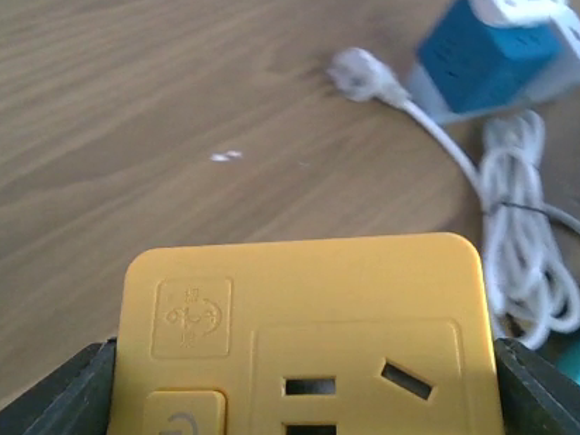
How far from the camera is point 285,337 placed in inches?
3.41

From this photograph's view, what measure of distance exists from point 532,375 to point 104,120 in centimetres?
27.6

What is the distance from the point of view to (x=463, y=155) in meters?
0.39

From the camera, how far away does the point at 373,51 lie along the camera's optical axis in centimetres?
41.3

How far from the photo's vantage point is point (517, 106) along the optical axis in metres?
0.45

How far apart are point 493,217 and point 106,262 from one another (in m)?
0.23

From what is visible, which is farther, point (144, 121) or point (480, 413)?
point (144, 121)

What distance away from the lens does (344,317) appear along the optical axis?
3.39 inches

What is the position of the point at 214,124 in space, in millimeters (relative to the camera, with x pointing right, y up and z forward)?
(-45, 56, 330)

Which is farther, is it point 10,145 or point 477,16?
point 477,16

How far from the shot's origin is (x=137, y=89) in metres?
0.32

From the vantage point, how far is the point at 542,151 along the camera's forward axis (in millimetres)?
432

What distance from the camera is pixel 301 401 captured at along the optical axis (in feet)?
0.27

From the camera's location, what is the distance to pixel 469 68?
347mm

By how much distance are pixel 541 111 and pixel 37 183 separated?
0.39 m

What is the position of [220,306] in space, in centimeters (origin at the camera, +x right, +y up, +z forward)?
(-1.1, -1.4, 9.0)

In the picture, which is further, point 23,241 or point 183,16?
point 183,16

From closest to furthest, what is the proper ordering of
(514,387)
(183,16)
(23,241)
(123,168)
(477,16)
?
1. (514,387)
2. (23,241)
3. (123,168)
4. (477,16)
5. (183,16)

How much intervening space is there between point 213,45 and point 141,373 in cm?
30.3

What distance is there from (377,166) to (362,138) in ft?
0.07

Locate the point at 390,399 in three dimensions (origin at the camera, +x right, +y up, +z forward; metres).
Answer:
(0.015, -0.026, 0.081)

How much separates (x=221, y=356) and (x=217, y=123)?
10.18 inches

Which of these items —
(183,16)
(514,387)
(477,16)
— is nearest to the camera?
(514,387)
